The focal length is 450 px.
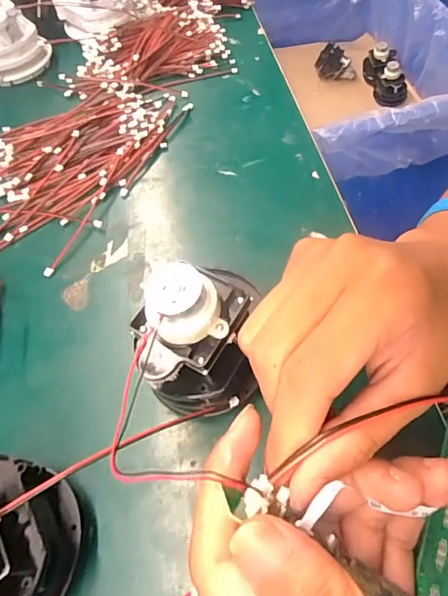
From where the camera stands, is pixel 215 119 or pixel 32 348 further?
pixel 215 119

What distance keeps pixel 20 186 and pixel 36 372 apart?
14.5 cm

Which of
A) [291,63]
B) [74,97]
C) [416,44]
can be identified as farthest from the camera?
[291,63]

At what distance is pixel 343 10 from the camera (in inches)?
36.05

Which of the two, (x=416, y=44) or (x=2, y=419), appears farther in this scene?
(x=416, y=44)

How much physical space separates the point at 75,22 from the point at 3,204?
0.208 meters

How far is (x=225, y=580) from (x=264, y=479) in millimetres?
28

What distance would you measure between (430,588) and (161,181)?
0.939 ft

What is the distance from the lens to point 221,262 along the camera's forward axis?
0.993ft

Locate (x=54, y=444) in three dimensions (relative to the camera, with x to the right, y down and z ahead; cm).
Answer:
(-8.5, 7.2, 27.5)

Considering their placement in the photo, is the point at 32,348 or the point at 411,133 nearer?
the point at 32,348

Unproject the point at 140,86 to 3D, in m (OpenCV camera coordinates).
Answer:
(-0.074, -0.191, 0.389)

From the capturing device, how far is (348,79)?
0.899 m

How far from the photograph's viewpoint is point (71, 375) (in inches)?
11.44

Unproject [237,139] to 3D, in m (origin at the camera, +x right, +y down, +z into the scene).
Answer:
(0.011, -0.132, 0.354)

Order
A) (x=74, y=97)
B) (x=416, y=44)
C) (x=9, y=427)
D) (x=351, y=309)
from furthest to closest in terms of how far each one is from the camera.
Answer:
(x=416, y=44) → (x=74, y=97) → (x=9, y=427) → (x=351, y=309)

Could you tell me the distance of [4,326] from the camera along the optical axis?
31.0 centimetres

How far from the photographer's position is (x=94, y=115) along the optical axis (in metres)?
0.376

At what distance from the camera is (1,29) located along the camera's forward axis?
0.382 meters

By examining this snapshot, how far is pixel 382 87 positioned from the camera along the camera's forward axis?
2.709ft

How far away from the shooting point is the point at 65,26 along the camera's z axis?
441 millimetres

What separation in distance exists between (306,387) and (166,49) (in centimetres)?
36.5

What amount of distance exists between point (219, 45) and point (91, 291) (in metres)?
0.261
